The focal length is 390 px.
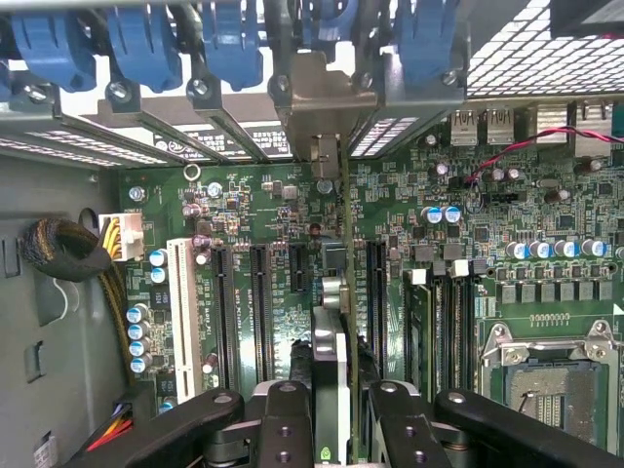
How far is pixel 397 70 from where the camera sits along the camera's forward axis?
0.303 ft

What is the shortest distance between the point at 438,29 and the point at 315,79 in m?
0.03

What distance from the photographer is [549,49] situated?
115 mm

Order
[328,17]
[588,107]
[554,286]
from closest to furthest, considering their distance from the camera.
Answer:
[328,17], [588,107], [554,286]

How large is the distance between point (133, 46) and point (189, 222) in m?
0.13

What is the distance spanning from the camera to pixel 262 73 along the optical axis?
0.09 metres

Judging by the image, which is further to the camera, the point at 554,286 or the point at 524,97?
the point at 554,286

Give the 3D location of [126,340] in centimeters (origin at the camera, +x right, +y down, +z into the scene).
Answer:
(-10.1, 5.6, 20.8)

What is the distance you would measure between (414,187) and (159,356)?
166 mm

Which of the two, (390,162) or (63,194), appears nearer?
(63,194)

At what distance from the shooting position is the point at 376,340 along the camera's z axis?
8.13 inches

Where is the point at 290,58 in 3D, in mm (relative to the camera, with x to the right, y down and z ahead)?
(-5, -44, 93)

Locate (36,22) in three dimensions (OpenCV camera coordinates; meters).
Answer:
(-0.057, -0.045, 0.079)

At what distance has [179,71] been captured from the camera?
3.45 inches

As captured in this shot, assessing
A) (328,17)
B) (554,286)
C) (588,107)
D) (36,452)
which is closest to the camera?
(328,17)

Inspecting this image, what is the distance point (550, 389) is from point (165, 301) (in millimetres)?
216

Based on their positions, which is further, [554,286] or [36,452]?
[554,286]

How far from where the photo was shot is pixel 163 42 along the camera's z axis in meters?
0.08

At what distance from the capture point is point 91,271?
158 millimetres

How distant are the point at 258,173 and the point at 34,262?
0.350ft

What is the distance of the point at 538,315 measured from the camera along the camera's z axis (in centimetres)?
20.8

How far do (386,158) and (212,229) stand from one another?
10.0 centimetres

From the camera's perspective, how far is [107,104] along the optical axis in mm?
97
